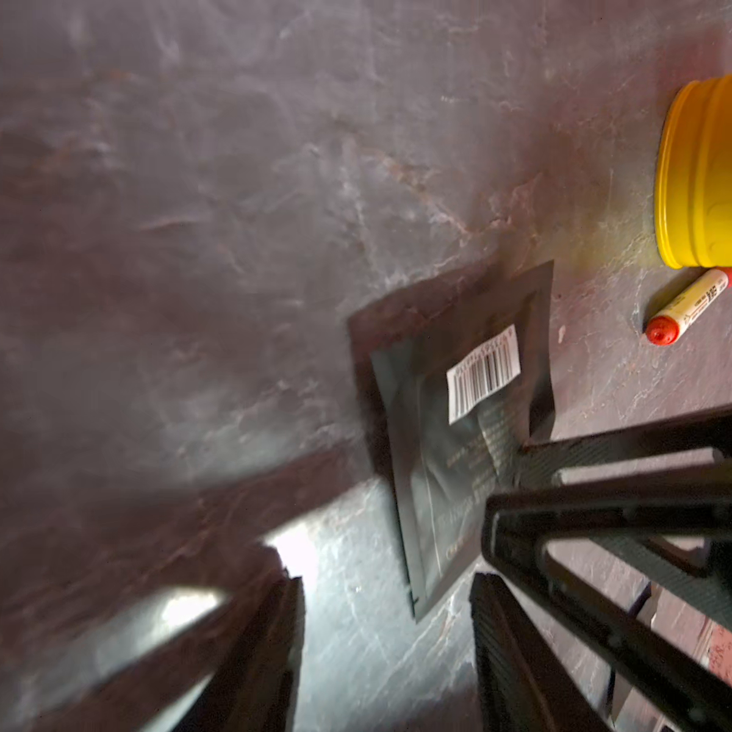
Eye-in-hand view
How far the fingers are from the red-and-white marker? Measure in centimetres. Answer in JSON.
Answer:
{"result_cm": 22.2}
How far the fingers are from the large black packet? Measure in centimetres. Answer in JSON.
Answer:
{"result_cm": 6.0}
